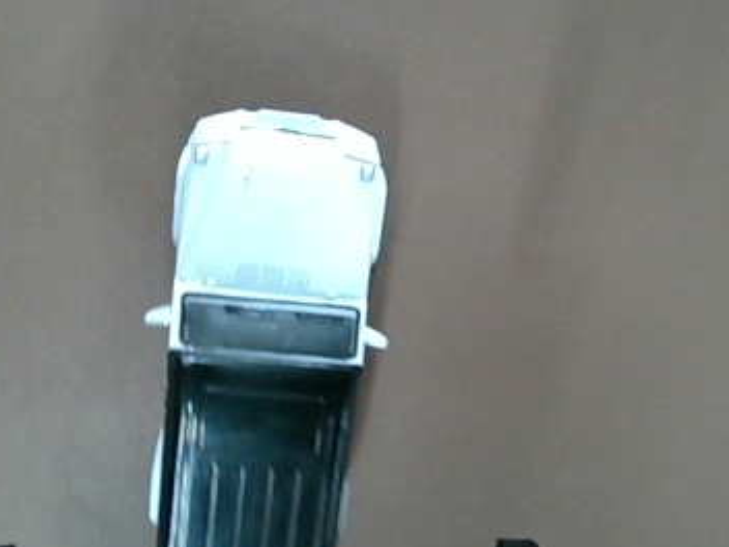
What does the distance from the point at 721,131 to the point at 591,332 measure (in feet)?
0.211

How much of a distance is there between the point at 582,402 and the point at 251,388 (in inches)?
4.24

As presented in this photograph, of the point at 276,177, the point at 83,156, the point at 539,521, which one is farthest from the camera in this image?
the point at 539,521

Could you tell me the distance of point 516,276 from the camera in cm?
22.4

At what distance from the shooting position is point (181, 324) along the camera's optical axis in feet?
0.574

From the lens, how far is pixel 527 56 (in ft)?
0.684

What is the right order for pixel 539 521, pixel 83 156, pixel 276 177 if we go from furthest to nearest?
pixel 539 521
pixel 83 156
pixel 276 177

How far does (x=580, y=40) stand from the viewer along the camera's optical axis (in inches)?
8.23

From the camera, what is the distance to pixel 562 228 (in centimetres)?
22.2

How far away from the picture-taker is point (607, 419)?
0.787 ft

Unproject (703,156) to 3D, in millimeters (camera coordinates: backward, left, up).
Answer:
(-221, -91, 32)

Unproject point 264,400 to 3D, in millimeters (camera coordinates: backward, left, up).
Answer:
(-177, 22, -28)

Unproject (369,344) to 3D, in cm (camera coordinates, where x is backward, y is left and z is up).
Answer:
(-22.3, -0.1, -2.0)

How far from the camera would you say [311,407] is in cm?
17.9

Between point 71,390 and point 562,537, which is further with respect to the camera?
point 562,537

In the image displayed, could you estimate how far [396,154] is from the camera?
0.211 m

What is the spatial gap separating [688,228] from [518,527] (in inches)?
3.96

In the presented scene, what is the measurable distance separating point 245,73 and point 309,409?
3.37 inches

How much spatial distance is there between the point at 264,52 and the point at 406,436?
11.4cm

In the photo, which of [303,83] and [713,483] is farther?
[713,483]

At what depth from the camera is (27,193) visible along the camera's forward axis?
202mm

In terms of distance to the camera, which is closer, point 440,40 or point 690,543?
point 440,40

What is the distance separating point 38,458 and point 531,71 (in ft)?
0.563
